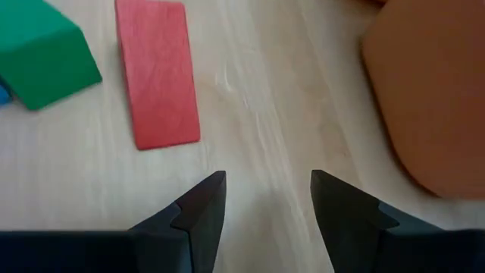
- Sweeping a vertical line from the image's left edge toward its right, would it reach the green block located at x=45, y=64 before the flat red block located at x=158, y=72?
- yes
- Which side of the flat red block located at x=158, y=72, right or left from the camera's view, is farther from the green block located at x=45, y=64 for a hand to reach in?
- right
